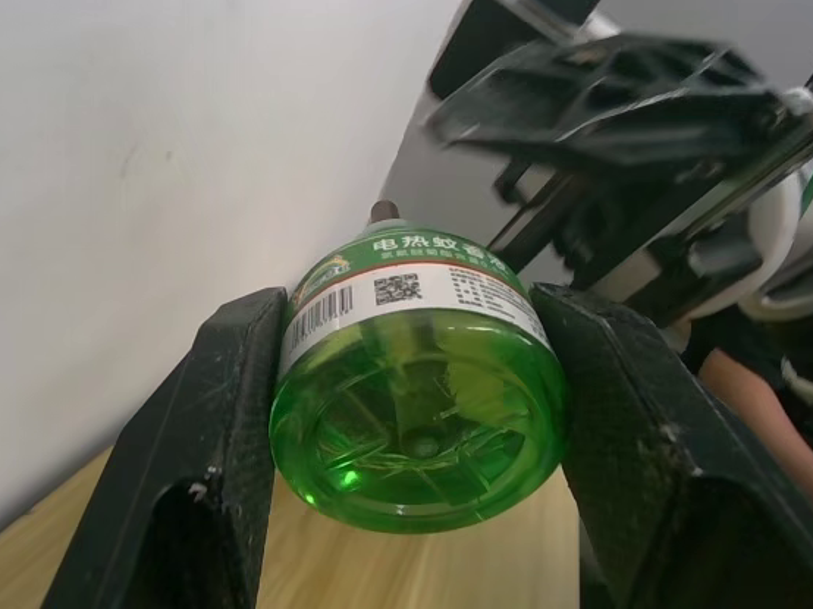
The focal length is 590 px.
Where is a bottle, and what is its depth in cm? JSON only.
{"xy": [421, 389], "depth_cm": 7.6}
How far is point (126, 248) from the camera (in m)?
0.29
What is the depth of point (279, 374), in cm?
7.9
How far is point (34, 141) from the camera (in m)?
0.20
